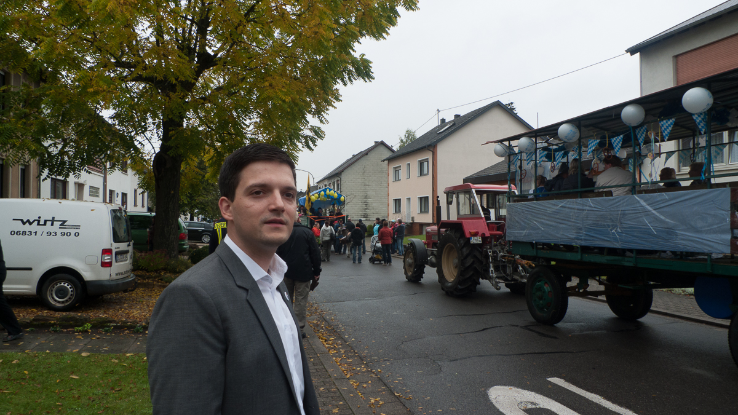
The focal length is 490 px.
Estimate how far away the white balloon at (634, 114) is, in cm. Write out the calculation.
Endpoints: (620, 114), (644, 114)
Actual size ≈ 30.7 cm
Size in pixels = 644 - 620 = 24 px
Distance from the camera = focal length × actual size / size in pixels = 490 × 30.7 / 24 = 626.8 cm
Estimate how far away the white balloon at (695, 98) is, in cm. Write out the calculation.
Endpoints: (681, 100), (713, 100)
Actual size ≈ 33.5 cm
Size in pixels = 713 - 681 = 32 px
Distance from the camera = focal length × actual size / size in pixels = 490 × 33.5 / 32 = 513.0 cm
